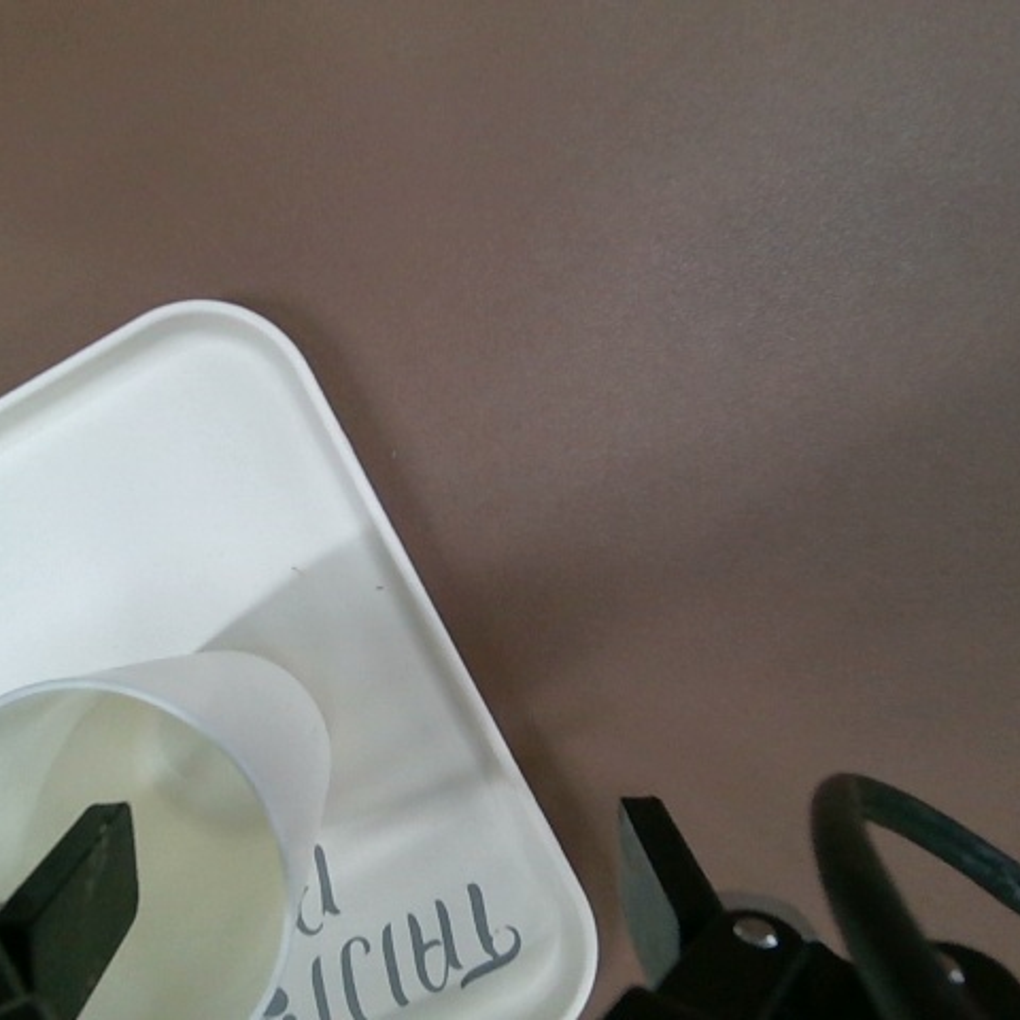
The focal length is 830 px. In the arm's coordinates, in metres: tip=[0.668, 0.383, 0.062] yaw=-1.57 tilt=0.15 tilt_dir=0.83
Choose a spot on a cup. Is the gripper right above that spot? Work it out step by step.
Cup: at (219, 933)
Spot straight below the gripper: (414, 727)
Offset right in the picture ≈ -0.040 m
Offset up in the picture ≈ -0.036 m
Picture right, in the arm's axes = (cos(yaw), sin(yaw)) = (cos(-1.57), sin(-1.57)) = (0.001, -1.000)
Picture up, in the arm's axes = (-sin(yaw), cos(yaw)) = (1.000, 0.001)
Move = offset right * picture right + offset up * picture up = -0.040 * (0.001, -1.000) + (-0.036) * (1.000, 0.001) = (-0.036, 0.040) m
New position = tip + move = (0.668, 0.383) + (-0.036, 0.040) = (0.632, 0.423) m
Length of the move = sqrt((-0.036)^2 + 0.040^2) = 0.054 m
Lined up (within 0.02 m)? 0.054 >= 0.02, so no
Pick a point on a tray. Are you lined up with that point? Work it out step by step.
Tray: at (162, 498)
Spot straight below the gripper: (414, 727)
Offset right in the picture ≈ -0.069 m
Offset up in the picture ≈ 0.064 m
Picture right, in the arm's axes = (cos(yaw), sin(yaw)) = (cos(-1.57), sin(-1.57)) = (0.001, -1.000)
Picture up, in the arm's axes = (-sin(yaw), cos(yaw)) = (1.000, 0.001)
Move = offset right * picture right + offset up * picture up = -0.069 * (0.001, -1.000) + 0.064 * (1.000, 0.001) = (0.064, 0.069) m
New position = tip + move = (0.668, 0.383) + (0.064, 0.069) = (0.732, 0.452) m
Length of the move = sqrt(0.064^2 + 0.069^2) = 0.094 m
Lined up (within 0.02 m)? 0.094 >= 0.02, so no
